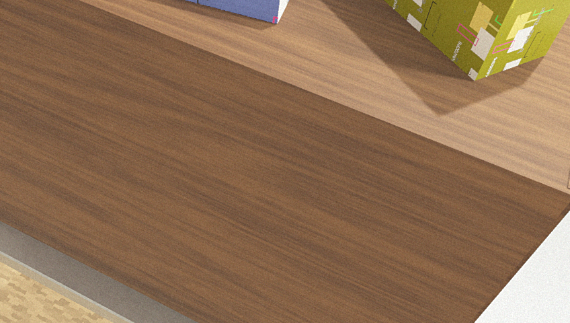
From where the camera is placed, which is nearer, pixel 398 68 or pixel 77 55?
pixel 398 68

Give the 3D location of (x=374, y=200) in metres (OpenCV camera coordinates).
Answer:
(0.056, 0.025, 0.342)

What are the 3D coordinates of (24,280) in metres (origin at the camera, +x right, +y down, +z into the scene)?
(-0.758, 0.345, 1.590)

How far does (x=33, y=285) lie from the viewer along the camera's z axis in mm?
1582

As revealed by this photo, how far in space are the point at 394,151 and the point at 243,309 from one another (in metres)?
0.283

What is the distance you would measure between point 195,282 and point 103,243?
111mm

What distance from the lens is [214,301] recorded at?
54.3cm

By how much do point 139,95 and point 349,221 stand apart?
0.166m

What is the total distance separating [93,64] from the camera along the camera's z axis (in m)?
0.372

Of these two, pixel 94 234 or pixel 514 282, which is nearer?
pixel 94 234

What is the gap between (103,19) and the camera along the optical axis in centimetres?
33.8

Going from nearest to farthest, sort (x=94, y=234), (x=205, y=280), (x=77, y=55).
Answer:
(x=77, y=55), (x=205, y=280), (x=94, y=234)

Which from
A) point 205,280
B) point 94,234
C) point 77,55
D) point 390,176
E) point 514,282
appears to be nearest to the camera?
point 390,176

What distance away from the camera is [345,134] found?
0.315 m

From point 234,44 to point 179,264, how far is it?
0.880ft

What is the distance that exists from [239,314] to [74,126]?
23.9 centimetres

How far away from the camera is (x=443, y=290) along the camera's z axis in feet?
1.219

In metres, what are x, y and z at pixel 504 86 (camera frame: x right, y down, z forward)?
(0.131, -0.045, 0.327)

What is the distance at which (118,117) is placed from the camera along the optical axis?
1.317ft

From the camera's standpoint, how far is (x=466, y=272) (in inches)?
13.75

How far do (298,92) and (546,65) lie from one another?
164 mm

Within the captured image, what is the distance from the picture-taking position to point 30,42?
387 millimetres
